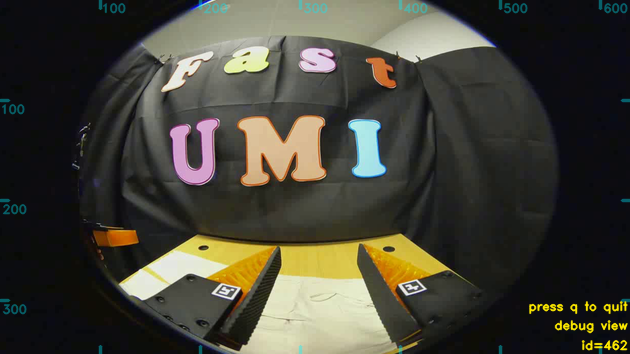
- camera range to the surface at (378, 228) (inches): 30
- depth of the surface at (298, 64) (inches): 26
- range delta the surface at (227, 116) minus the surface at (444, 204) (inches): -6
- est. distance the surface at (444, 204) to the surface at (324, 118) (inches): 35
